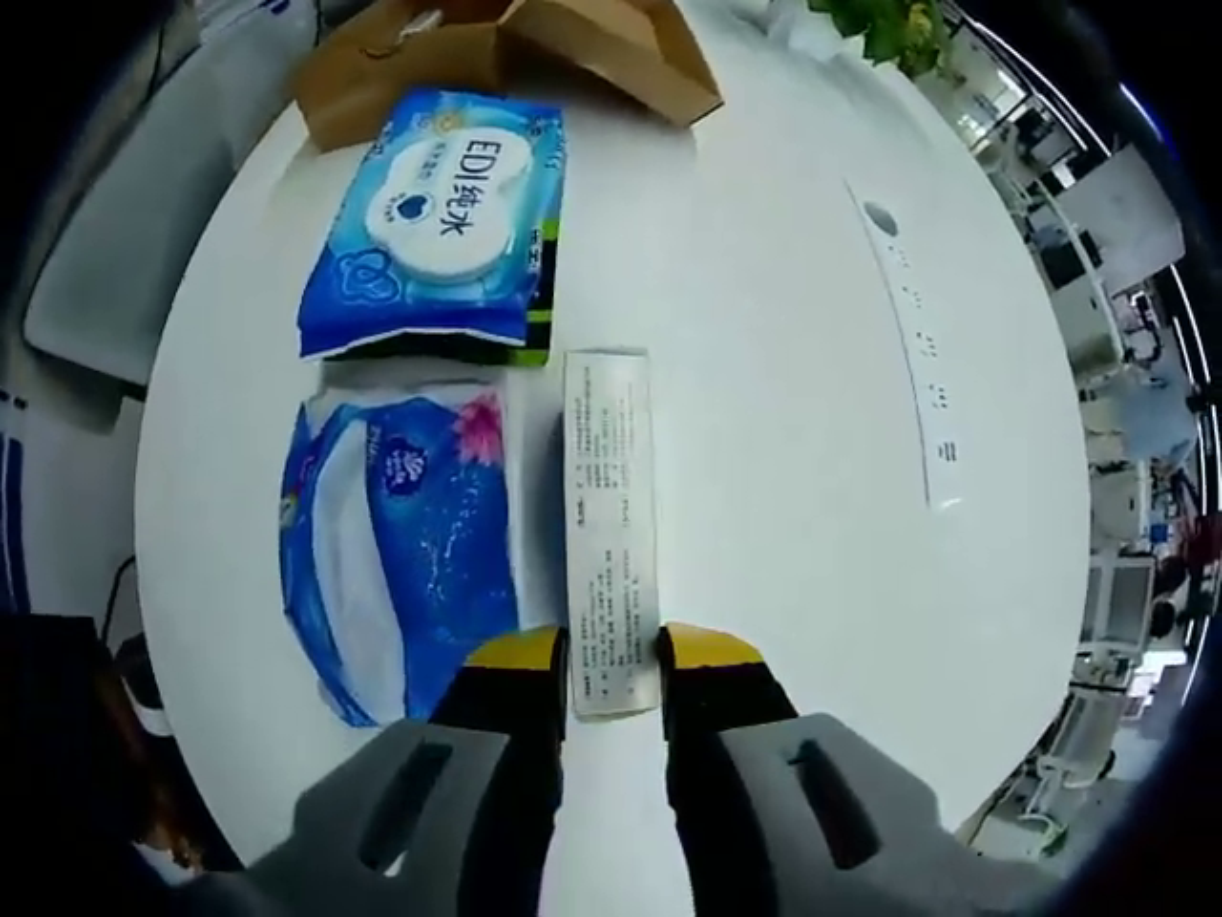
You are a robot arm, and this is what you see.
Question: check: width of the long white printed carton at (x=611, y=507) < 0.01 meters?
(A) No
(B) Yes
Answer: (A) No

Question: Which object lies further away from the lens, the blue soft tissue pack at (x=396, y=545) or the white power strip at (x=921, y=342)?
(A) the white power strip
(B) the blue soft tissue pack
Answer: (A) the white power strip

